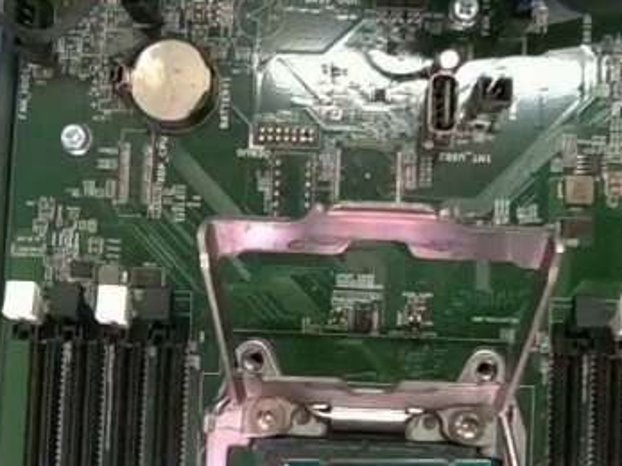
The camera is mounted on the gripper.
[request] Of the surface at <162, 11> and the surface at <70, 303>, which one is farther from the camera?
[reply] surface at <162, 11>
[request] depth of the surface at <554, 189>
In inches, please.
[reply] 6.7
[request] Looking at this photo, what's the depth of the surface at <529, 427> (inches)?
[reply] 6.5
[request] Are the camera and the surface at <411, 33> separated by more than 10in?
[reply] No
